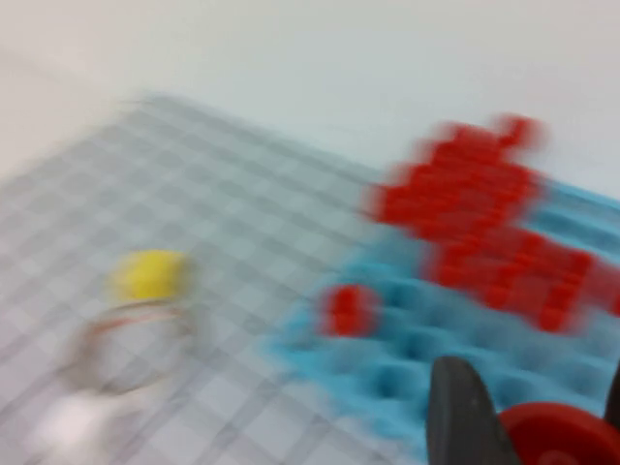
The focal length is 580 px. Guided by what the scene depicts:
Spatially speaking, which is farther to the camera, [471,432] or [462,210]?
[462,210]

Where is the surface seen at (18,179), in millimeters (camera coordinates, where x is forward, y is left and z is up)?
(605, 290, 62)

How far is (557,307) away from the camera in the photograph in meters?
0.345

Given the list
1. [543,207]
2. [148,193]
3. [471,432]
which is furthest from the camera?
[148,193]

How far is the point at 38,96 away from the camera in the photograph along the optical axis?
2.362 ft

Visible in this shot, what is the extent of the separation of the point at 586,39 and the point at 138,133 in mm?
455

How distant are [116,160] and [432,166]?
0.349 m

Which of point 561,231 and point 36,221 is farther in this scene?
point 36,221

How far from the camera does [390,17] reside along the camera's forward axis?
17.35 inches

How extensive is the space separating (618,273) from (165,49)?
0.464 m

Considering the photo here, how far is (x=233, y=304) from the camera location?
46.5 cm

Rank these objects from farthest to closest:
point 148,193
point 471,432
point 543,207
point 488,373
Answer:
point 148,193 → point 543,207 → point 488,373 → point 471,432

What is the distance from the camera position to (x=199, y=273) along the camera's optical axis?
0.493 meters

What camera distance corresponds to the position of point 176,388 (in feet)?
1.347

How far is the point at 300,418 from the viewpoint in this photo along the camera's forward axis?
0.385 m

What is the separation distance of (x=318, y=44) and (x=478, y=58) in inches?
5.37

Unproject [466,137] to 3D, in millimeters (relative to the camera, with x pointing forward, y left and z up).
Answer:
(446, -125, 78)

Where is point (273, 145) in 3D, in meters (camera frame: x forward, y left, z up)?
(0.618, 0.030, 0.100)

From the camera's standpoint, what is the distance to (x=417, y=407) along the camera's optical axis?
336mm

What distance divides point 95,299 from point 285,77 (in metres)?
0.255

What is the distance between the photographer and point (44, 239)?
0.539 m

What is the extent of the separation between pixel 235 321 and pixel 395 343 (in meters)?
0.140
